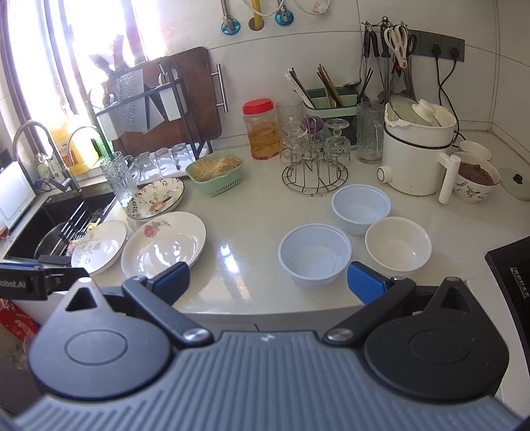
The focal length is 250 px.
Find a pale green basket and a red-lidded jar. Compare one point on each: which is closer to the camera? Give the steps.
Pale green basket: at (219, 184), depth: about 59.3 cm
Red-lidded jar: at (260, 117), depth: about 66.8 cm
Compare the depths: 59.3 < 66.8
Closer to the camera: pale green basket
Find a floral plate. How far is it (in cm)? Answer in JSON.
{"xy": [172, 238], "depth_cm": 51.1}
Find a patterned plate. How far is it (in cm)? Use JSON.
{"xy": [159, 196], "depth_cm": 65.8}
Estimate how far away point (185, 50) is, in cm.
61.7
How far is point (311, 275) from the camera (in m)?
0.388
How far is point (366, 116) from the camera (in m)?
0.556
